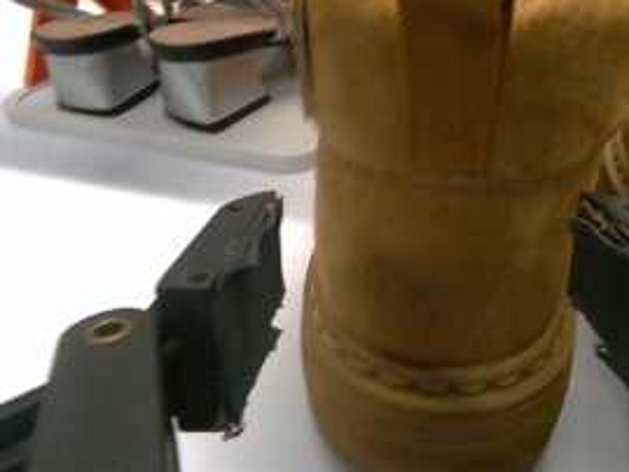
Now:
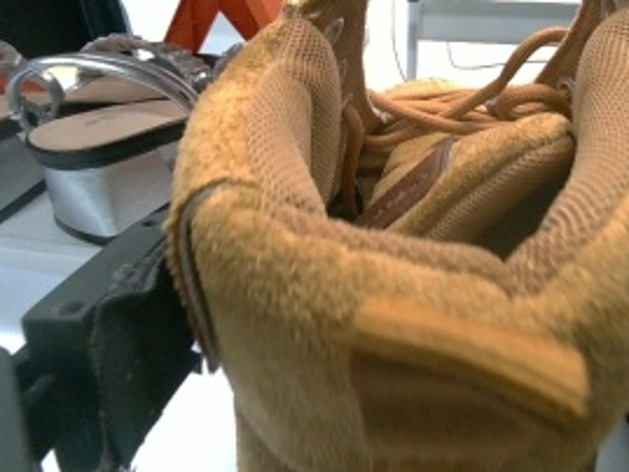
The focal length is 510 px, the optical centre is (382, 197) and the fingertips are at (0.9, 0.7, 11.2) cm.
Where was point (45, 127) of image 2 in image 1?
[161, 30]
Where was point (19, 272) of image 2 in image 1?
[136, 150]
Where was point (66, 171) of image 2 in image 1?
[178, 64]
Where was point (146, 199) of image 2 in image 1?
[239, 95]
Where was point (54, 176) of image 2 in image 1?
[168, 70]
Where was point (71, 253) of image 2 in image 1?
[178, 134]
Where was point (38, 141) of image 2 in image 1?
[157, 38]
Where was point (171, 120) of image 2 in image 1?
[260, 29]
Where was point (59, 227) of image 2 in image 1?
[168, 118]
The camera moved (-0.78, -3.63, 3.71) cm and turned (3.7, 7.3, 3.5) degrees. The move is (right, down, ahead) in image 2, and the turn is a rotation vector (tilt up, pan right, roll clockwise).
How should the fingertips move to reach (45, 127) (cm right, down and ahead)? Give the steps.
Same point in image 1: (161, 30)
Lens distortion: small
Corrected for the turn = (161, 30) rotated by (-3.7, -7.3, -3.5) degrees = (74, 72)
Parallax in y = 72 - 127 = -55 px
Pixels from centre = 72 - 197 = -125 px
Depth = (focal length * move down - pixels from centre * move ahead) / parallax = (510 * (-3.63) - (-125) * 3.71) / (-55) = (-1851.3 - (-463.75)) / (-55) = -1387.55 / (-55) = 25.2 cm
Right of the camera: about -16.8 cm
Down from the camera: about -3.5 cm
From the fingertips = (right, down, depth) - fingertips = (-16.8, -3.5, 25.2) - (0.9, 0.7, 11.2) = (-17.7, -4.2, 14.0) cm
Would closing now pinch that exact spot? no
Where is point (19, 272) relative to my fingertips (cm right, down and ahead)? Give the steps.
Same point in image 1: (136, 150)
Lens distortion: small
Corrected for the turn = (136, 150) rotated by (-3.7, -7.3, -3.5) degrees = (49, 199)
Parallax in y = 199 - 272 = -73 px
Pixels from centre = 199 - 197 = 2 px
Depth = (focal length * move down - pixels from centre * move ahead) / parallax = (510 * (-3.63) - 2 * 3.71) / (-73) = (-1851.3 - 7.42) / (-73) = -1858.72 / (-73) = 25.5 cm
Right of the camera: about -18.3 cm
Down from the camera: about 3.8 cm
From the fingertips = (right, down, depth) - fingertips = (-18.3, 3.8, 25.5) - (0.9, 0.7, 11.2) = (-19.2, 3.1, 14.3) cm
Would closing now pinch that exact spot? no
